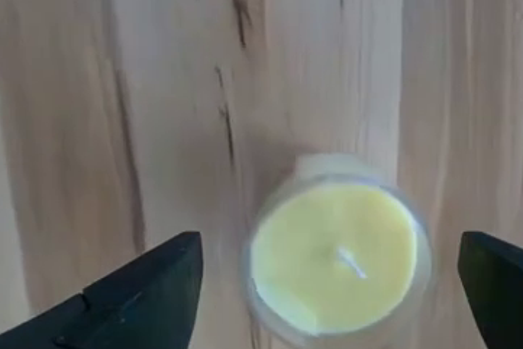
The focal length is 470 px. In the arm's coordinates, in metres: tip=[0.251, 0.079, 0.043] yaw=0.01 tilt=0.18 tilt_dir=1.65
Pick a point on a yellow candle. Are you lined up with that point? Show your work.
Yellow candle: at (336, 252)
Going straight down, the gripper lands at: (336, 224)
Error right in the image ≈ 0.001 m
Error up in the image ≈ -0.009 m
Image right, in the arm's axes = (cos(yaw), sin(yaw)) = (cos(0.01), sin(0.01)) = (1.000, 0.010)
Image up, in the arm's axes = (-sin(yaw), cos(yaw)) = (-0.010, 1.000)
Move = error right × image right + error up × image up = 0.001 × (1.000, 0.010) + (-0.009) × (-0.010, 1.000) = (0.001, -0.009) m
New position = tip + move = (0.251, 0.079) + (0.001, -0.009) = (0.252, 0.070) m
Distance to move = √(0.001² + (-0.009)²) = 0.009 m
Lined up (within 0.02 m)? 0.009 < 0.02, so yes
